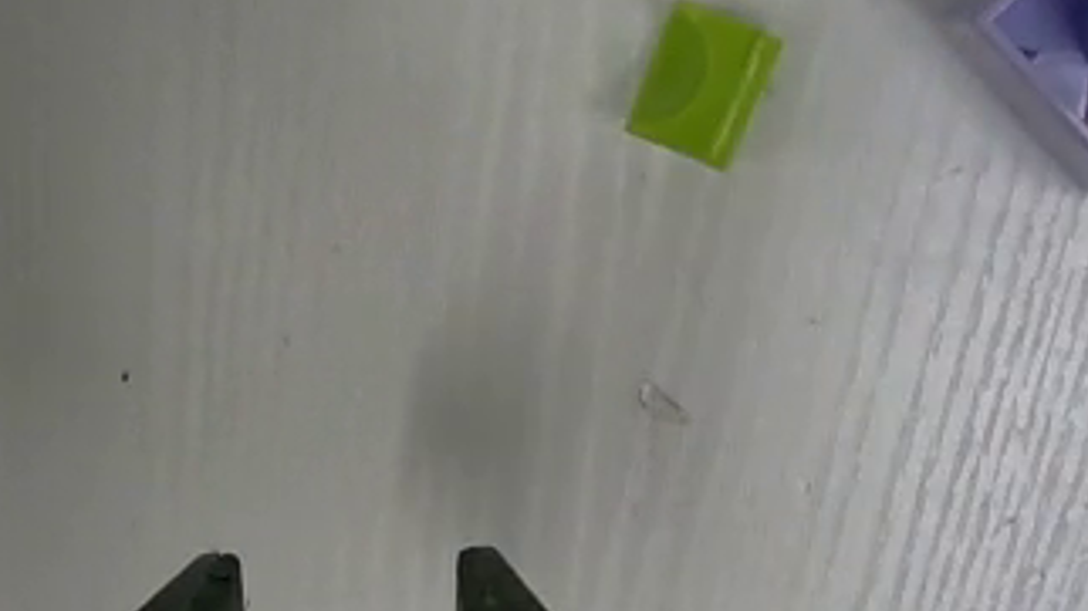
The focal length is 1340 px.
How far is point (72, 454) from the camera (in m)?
0.19
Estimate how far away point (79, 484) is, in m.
0.19
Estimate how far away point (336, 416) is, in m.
0.18
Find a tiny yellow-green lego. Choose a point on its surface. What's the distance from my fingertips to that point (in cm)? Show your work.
Where the fingertips would meet: pixel (348, 584), depth ≈ 14.9 cm
Tiny yellow-green lego: pixel (707, 79), depth ≈ 15.3 cm
Ahead = object depth - fingertip depth = 15.3 - 14.9 = 0.4 cm
Right of the fingertips ≈ 4.1 cm
Down from the fingertips ≈ -5.7 cm
Distance = √(ahead² + right² + down²) = √(0.4² + 4.1² + (-5.7)²) = 7.0 cm
